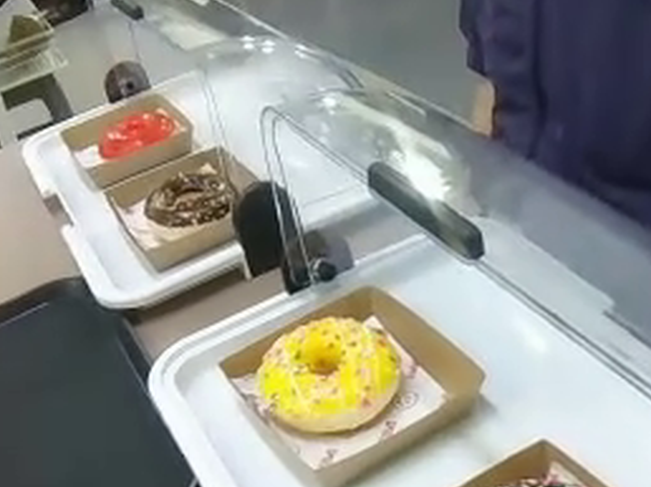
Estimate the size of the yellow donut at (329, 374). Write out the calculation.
Actual size ≈ 9.5 cm
Edge pixels: (258, 375), (399, 375)
Size in the image = 399 - 258 = 141 px
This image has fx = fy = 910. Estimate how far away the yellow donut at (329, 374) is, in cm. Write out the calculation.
Distance = focal length * actual size / size in the image = 910 * 9.5 / 141 = 61.3 cm
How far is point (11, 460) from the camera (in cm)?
61.5
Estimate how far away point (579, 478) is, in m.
0.49
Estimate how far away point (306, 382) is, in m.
0.58
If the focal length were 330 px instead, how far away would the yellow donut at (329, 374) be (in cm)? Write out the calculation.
Distance = focal length * actual size / size in the image = 330 * 9.5 / 141 = 22.2 cm
